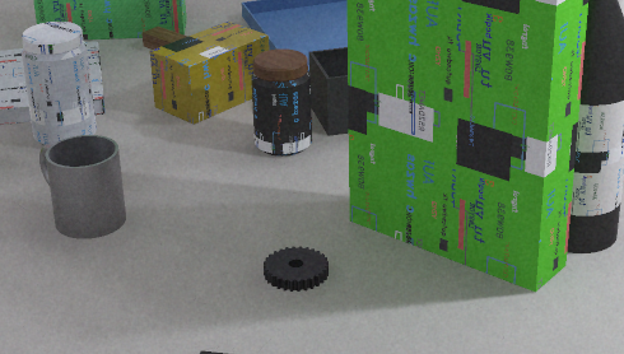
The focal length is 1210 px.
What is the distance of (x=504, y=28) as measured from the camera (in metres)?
0.978

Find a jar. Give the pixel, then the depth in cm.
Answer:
(282, 102), 126.9 cm

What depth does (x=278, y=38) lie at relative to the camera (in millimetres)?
1597

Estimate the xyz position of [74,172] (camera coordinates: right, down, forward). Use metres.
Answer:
(-0.224, -0.004, 1.128)

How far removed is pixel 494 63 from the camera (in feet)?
3.273

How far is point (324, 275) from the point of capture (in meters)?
1.089

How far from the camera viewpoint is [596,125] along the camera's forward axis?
1.058 m

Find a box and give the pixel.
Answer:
[206, 71]

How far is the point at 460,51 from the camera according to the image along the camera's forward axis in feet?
3.330

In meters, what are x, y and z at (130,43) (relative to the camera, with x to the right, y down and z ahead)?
(-0.243, -0.178, 1.604)

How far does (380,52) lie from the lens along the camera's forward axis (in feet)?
3.515

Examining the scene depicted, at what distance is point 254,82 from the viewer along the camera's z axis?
127.6 cm
